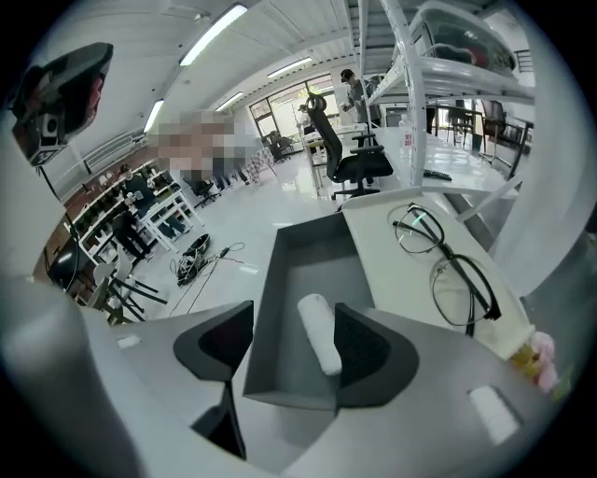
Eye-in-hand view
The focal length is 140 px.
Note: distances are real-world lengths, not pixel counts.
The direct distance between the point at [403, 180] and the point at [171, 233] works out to 12.3 feet.
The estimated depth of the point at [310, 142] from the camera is 5.1 feet.
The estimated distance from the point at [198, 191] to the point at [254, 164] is 6.3 feet.
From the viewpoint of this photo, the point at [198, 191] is 11.1 feet away.
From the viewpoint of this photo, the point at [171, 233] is 8.1 feet away.
